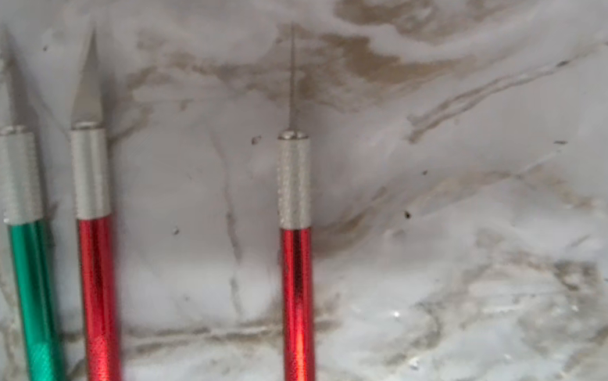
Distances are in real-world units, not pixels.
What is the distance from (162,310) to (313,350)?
39 mm

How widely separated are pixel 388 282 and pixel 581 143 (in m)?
0.057

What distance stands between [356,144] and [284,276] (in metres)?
0.035

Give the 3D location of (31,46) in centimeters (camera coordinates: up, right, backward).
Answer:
(3.3, -6.5, -12.9)

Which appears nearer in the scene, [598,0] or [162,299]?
[598,0]

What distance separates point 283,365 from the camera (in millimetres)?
139

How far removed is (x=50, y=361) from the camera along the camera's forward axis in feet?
0.461

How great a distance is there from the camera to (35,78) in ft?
0.427

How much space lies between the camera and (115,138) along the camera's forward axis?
13.2cm

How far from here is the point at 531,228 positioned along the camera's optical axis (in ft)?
0.421

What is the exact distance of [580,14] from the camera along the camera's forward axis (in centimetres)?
11.6

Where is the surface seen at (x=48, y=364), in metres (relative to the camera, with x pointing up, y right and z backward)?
(-0.038, -0.062, -0.140)

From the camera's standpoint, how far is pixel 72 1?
126 mm

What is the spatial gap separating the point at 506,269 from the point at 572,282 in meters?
0.017

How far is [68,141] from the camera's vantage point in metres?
0.133
